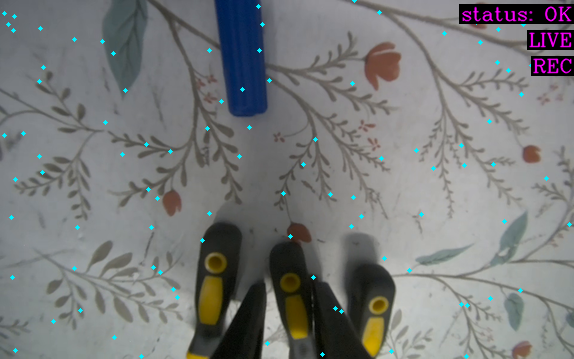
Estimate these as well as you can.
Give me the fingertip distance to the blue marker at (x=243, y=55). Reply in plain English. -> The gap from the gripper tips to the blue marker at (x=243, y=55) is around 0.094 m.
